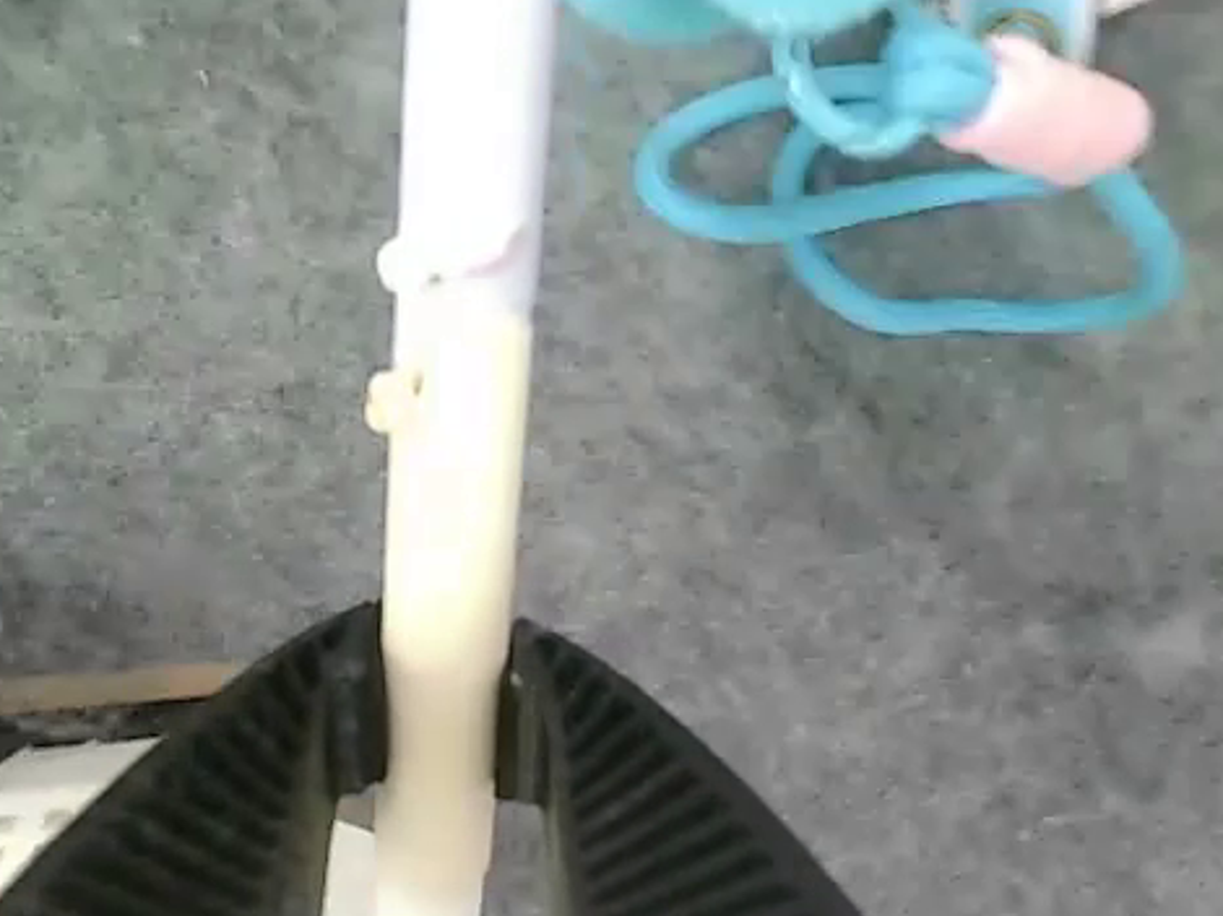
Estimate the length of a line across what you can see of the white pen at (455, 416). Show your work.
Actual size ≈ 1.6 cm
Opposite edges: (369, 410), (525, 421)
Size in pixels = √((525 − 369)² + (421 − 410)²) = 156 px
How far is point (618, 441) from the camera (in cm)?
21.7
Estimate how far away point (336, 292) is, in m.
0.20
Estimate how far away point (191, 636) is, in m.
0.23
